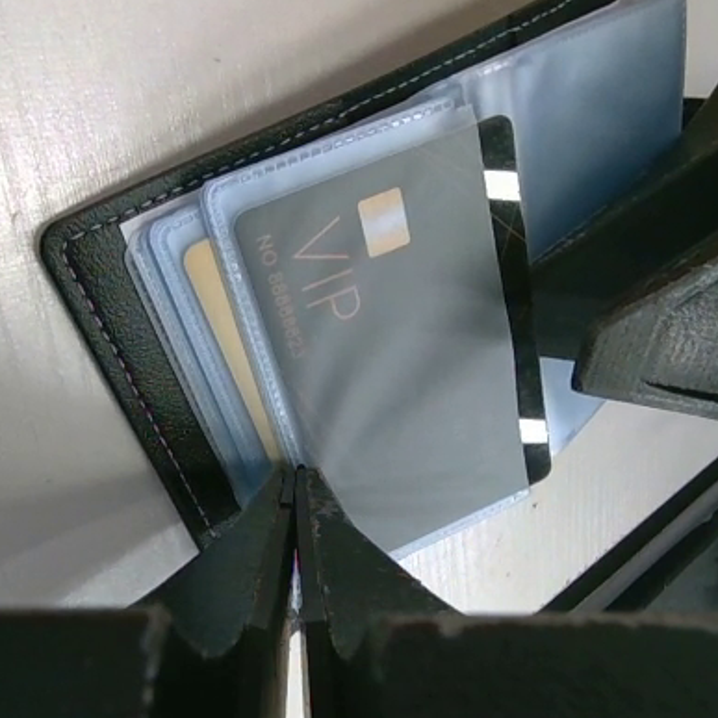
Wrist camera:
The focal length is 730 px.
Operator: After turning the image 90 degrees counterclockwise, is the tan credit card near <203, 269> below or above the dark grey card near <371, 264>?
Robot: below
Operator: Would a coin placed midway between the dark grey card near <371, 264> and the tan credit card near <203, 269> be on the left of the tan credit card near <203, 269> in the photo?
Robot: no
